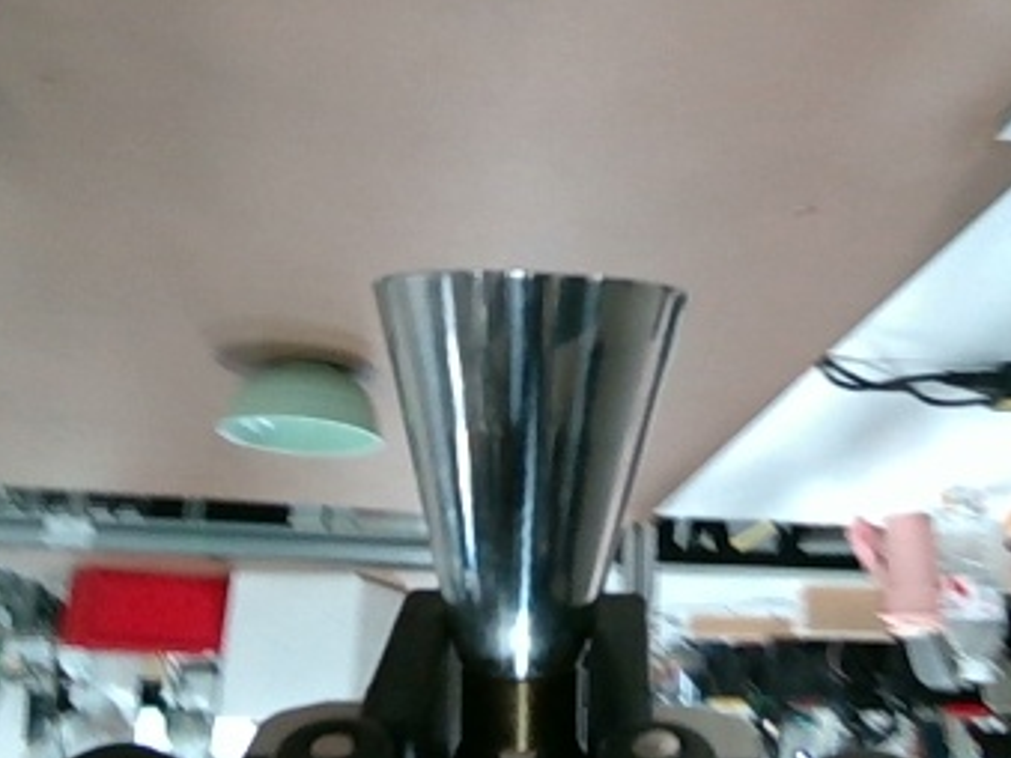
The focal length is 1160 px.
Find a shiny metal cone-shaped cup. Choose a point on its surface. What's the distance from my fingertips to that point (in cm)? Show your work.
Where the fingertips would meet: pixel (521, 704), depth ≈ 16.4 cm
Shiny metal cone-shaped cup: pixel (529, 374), depth ≈ 12.9 cm
Forward = object depth - fingertip depth = 12.9 - 16.4 = -3.5 cm
Right of the fingertips ≈ 0.3 cm
Down from the fingertips ≈ -5.0 cm
Straight-line distance = √(forward² + right² + down²) = √((-3.5)² + 0.3² + (-5.0)²) = 6.1 cm
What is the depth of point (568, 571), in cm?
13.6
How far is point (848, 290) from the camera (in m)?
0.777
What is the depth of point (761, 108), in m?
0.550
